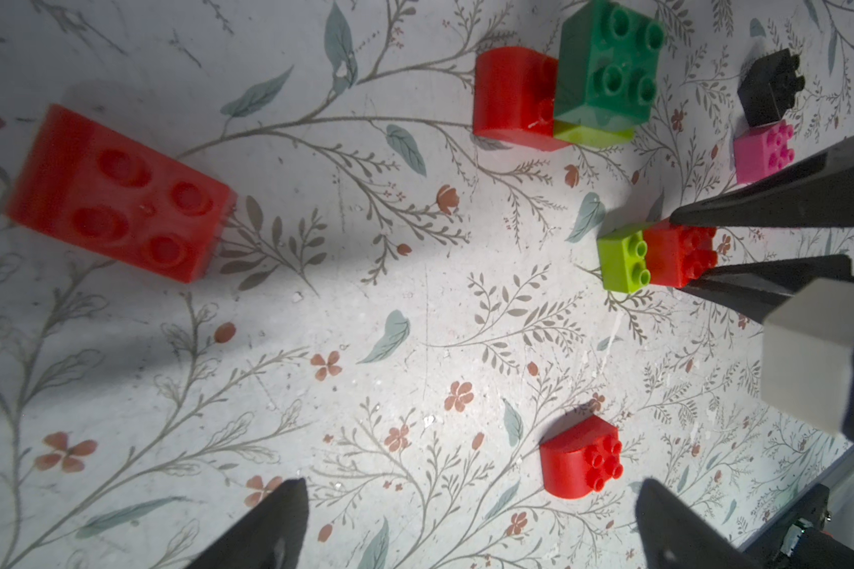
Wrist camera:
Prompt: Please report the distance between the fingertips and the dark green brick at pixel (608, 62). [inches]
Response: 5.6 in

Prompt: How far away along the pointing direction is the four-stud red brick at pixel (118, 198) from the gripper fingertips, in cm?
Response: 3.6 cm

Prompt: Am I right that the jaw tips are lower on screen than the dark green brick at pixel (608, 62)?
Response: Yes

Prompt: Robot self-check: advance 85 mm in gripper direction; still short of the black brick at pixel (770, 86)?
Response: Yes

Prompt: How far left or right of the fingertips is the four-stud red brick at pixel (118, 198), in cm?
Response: Left by 9.8 cm

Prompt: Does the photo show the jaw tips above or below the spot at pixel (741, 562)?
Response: Above

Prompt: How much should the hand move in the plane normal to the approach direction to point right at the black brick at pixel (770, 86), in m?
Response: Right by 0.210 m, then up by 0.107 m

